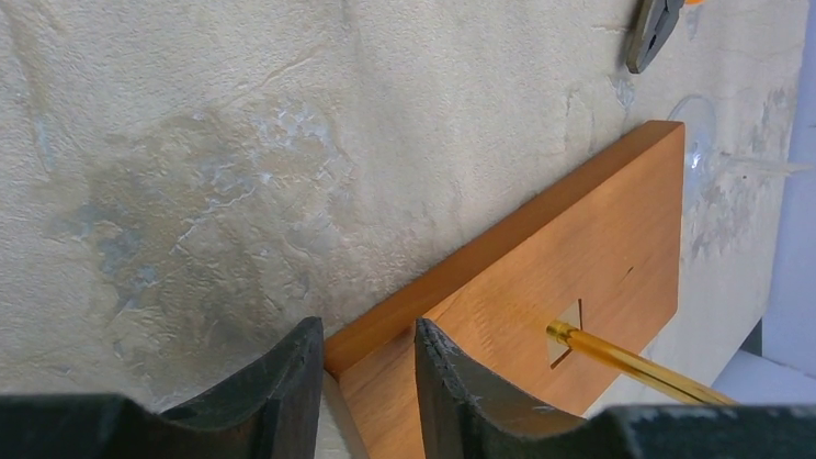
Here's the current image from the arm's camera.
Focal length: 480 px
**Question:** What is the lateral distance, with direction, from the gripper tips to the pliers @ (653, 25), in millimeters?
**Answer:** Roughly 126 mm right.

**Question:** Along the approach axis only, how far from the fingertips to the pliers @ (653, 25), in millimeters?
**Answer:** Around 133 mm to go.

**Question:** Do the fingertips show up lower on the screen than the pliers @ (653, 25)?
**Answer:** Yes.

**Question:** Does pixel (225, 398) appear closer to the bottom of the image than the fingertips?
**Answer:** Yes.

